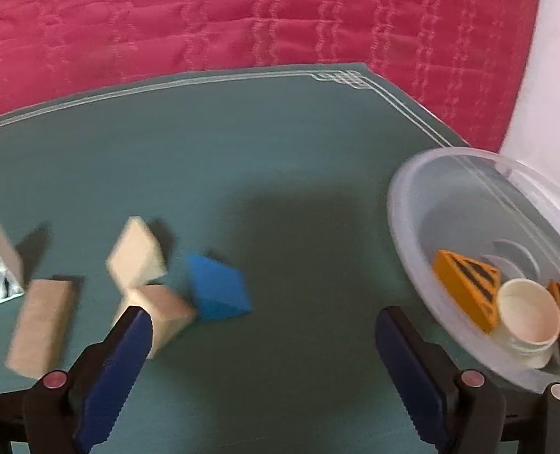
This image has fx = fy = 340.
<question>600 millimetres — is the green mat located at column 292, row 161 closer than that to the camera? Reply YES or NO.</question>
<answer>YES.</answer>
<question>Can you tell how far the white round cup located at column 526, row 320 is from the camera? Measure in millimeters. No need to be exact. Write numbers in words.</question>
<answer>One hundred fifty-three millimetres.</answer>
<question>Estimate the distance from the camera to the surface at column 43, row 114. Measure in millimeters. No need to be exact. Write numbers in words.</question>
<answer>Three hundred forty-two millimetres.</answer>
<question>Find which of the surface at column 297, row 15 and the surface at column 510, row 365 lies farther from the camera.</question>
<answer>The surface at column 297, row 15.</answer>
